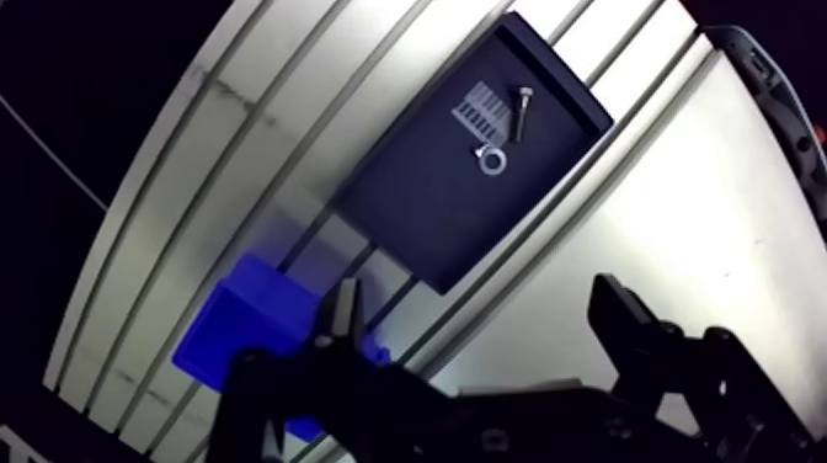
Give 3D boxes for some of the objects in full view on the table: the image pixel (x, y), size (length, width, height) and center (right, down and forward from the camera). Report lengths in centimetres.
1. black tray: [420, 193], [21.0, 13.2, 2.4], [5.1, -5.7, 37.5] cm

